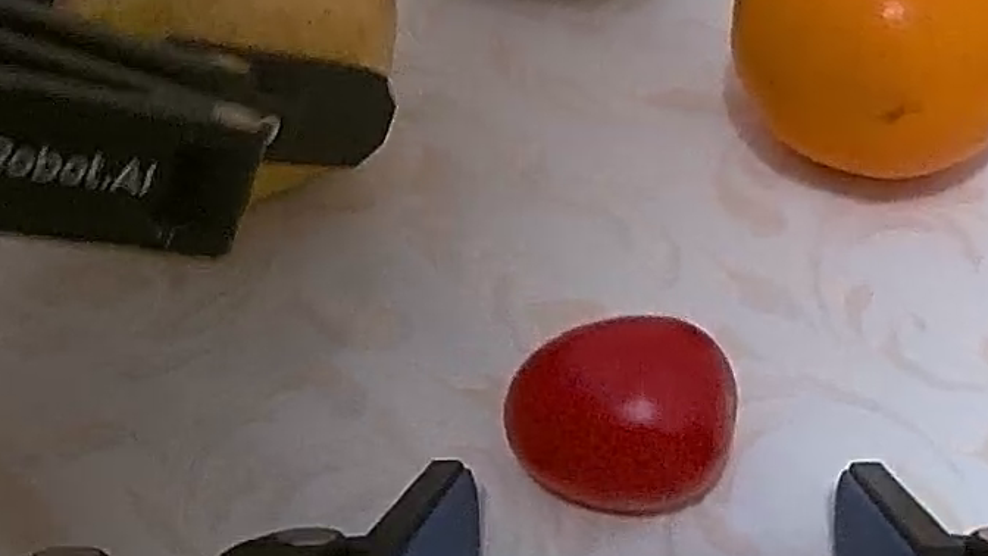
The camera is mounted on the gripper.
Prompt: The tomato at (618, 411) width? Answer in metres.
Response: 0.036m.

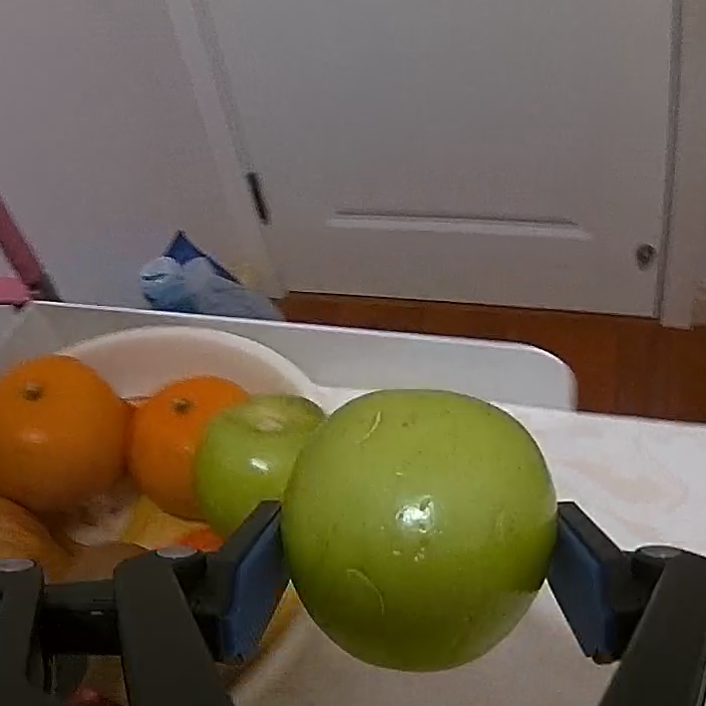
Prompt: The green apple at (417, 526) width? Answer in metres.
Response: 0.046m.

